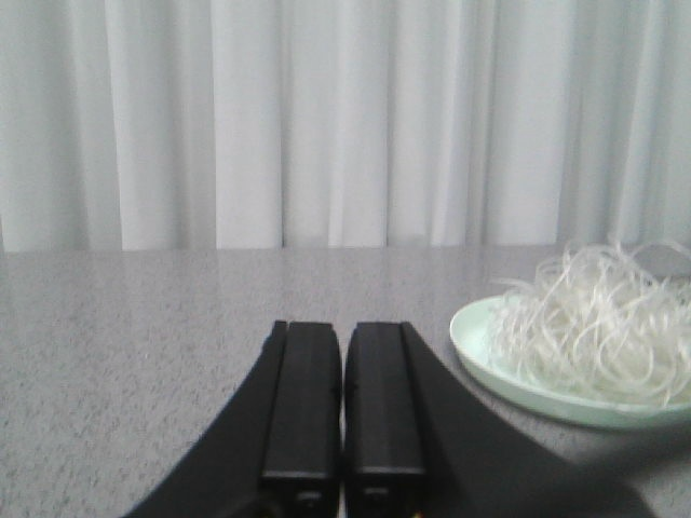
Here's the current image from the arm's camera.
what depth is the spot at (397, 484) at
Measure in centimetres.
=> 7.5
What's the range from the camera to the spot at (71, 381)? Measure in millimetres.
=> 375
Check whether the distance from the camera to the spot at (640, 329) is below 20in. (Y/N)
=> Y.
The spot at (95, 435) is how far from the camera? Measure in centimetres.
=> 31.1
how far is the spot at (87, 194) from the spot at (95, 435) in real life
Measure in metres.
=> 0.514
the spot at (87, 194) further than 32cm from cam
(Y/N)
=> Y.
